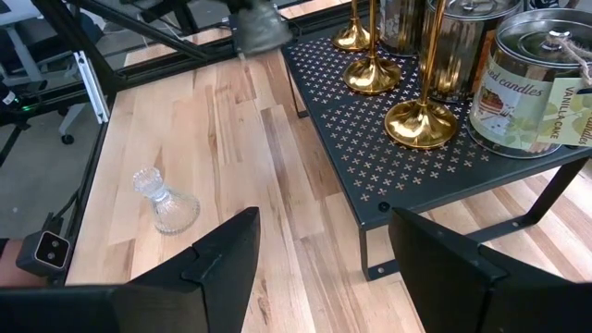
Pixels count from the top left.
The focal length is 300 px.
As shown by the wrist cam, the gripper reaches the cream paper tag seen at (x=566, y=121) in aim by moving up.
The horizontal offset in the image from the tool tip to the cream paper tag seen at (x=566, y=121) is 0.17m to the right.
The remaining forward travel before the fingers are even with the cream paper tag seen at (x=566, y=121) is 0.11m.
